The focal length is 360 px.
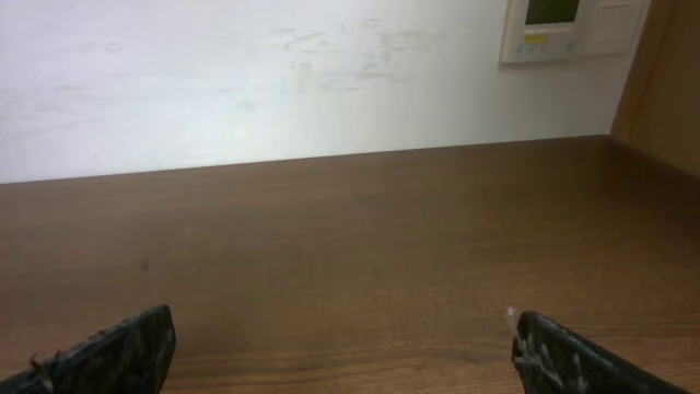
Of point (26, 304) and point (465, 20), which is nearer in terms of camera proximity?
point (26, 304)

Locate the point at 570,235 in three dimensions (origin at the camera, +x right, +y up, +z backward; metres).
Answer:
(0.256, -0.046, -0.403)

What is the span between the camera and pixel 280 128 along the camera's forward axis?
23.58 inches

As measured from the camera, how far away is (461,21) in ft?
1.792

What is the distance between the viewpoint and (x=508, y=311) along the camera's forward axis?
313 millimetres

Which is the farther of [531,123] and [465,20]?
[531,123]

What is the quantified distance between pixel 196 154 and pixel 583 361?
2.050 feet

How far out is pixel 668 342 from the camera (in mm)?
280

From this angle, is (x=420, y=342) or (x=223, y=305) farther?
(x=223, y=305)

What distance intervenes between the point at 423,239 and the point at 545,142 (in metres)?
0.390

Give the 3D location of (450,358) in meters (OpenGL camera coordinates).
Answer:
(0.081, -0.127, -0.276)

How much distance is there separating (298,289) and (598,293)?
28.3cm

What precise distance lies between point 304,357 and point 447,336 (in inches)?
4.66

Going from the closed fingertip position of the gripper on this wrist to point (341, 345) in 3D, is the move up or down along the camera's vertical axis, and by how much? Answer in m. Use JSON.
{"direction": "down", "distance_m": 0.088}

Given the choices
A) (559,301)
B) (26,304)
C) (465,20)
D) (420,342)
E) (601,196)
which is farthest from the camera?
(465,20)

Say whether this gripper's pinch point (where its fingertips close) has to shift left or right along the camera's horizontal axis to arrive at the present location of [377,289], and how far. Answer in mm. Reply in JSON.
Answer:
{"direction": "right", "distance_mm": 30}

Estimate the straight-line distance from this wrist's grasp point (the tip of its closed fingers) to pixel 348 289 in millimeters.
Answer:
257

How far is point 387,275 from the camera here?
0.360 meters

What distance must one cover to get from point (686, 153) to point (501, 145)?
0.256m

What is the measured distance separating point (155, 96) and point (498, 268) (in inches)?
21.44

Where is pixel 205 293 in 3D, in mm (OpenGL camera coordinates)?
(-140, -97, -349)

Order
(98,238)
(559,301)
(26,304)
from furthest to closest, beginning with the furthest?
(98,238) → (26,304) → (559,301)

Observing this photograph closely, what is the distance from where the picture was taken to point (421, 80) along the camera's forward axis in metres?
0.584

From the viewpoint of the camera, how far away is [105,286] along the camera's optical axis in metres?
0.365

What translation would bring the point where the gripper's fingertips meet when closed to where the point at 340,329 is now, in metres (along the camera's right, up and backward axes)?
(-0.005, -0.080, -0.210)

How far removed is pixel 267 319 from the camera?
318mm

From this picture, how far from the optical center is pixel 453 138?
0.638 metres
